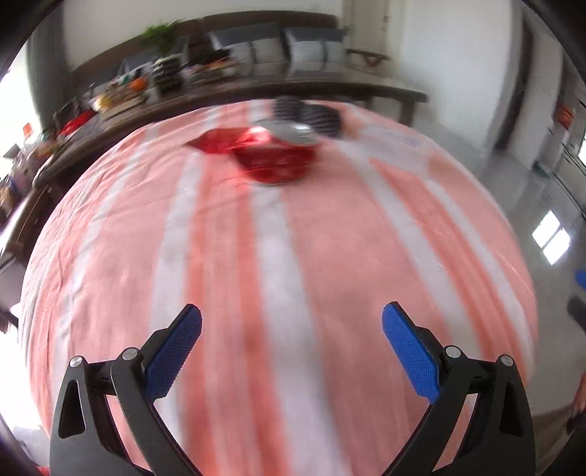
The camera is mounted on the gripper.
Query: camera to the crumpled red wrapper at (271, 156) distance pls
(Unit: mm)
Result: 186 mm
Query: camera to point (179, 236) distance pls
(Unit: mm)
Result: 165 mm
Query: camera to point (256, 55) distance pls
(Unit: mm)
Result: 1300 mm
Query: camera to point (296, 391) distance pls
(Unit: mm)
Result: 99 mm
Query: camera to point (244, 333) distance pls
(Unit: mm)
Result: 120 mm
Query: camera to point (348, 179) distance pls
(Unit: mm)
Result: 217 mm
